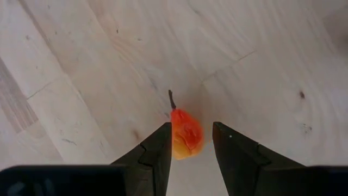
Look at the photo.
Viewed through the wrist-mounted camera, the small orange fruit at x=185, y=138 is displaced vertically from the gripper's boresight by 1 centimetre down.
